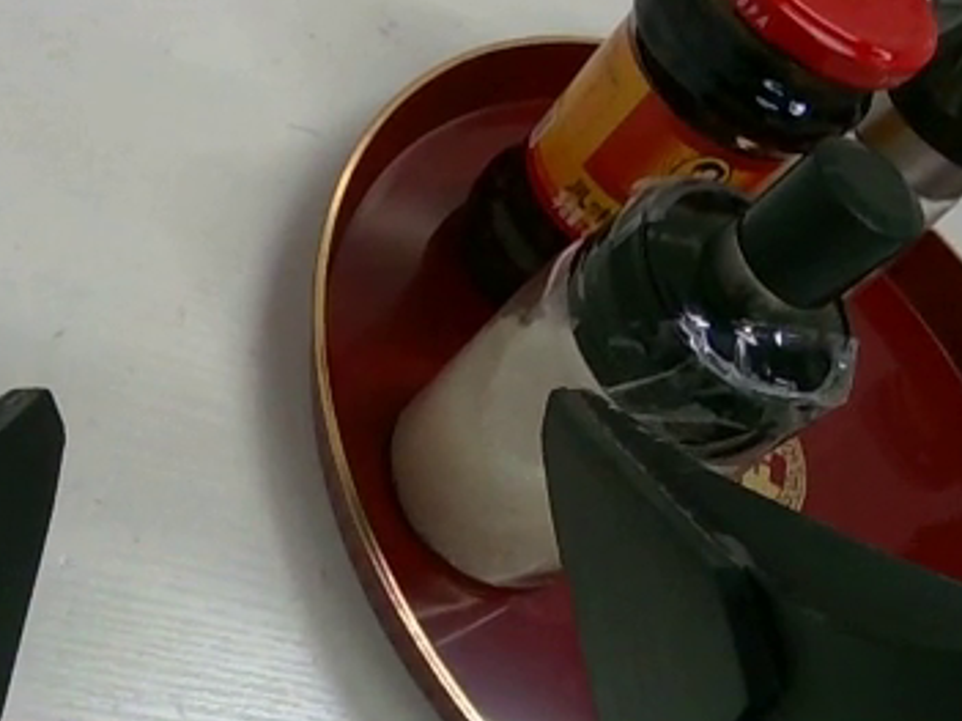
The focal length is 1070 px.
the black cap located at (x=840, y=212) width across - 3.1 cm
